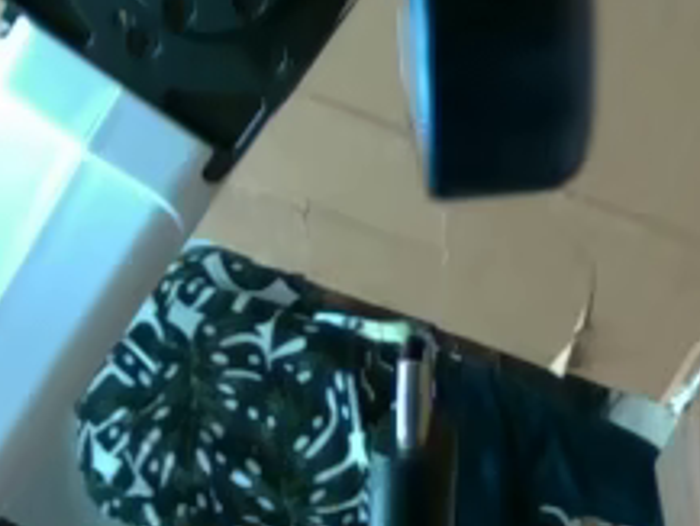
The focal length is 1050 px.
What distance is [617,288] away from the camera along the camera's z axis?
0.83 m

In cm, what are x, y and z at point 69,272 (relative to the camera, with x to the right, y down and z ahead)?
(-6.1, 0.2, 23.7)

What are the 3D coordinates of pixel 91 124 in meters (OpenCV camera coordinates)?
(-0.053, -0.029, 0.222)

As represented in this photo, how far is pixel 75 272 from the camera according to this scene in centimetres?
23.7

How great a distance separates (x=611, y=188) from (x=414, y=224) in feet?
0.52

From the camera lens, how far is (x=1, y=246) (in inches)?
9.34

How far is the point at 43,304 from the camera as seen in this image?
0.24 meters

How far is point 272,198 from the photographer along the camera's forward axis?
85.7 cm

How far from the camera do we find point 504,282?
33.46 inches

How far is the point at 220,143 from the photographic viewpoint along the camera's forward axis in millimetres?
221

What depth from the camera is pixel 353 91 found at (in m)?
0.81

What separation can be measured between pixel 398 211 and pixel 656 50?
0.23m

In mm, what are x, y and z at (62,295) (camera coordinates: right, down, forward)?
(-64, 7, 240)

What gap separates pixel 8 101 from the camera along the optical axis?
0.22 meters
